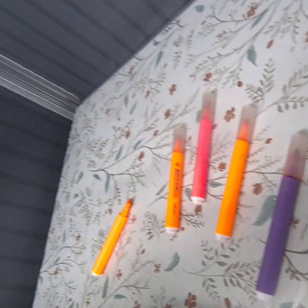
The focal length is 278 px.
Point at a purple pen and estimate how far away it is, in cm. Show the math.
Location: (279, 226)
Opposite edges: (263, 297), (303, 130)
Size in the image = sqrt((303 - 263)^2 + (297 - 130)^2) = 172 px
Physical size: about 14.2 cm
Depth = focal length * physical size / size in the image = 278 * 14.2 / 172 = 23.0 cm
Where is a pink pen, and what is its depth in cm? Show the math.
Location: (202, 153)
Opposite edges: (197, 203), (210, 92)
Size in the image = sqrt((210 - 197)^2 + (203 - 92)^2) = 112 px
Physical size: about 13.3 cm
Depth = focal length * physical size / size in the image = 278 * 13.3 / 112 = 33.0 cm
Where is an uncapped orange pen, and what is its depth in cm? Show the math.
Location: (112, 238)
Opposite edges: (96, 274), (130, 199)
Size in the image = sqrt((130 - 96)^2 + (274 - 199)^2) = 82 px
Physical size: about 11.8 cm
Depth = focal length * physical size / size in the image = 278 * 11.8 / 82 = 40.0 cm
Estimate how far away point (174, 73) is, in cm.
43.7
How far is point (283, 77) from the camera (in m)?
0.287
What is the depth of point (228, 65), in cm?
35.2
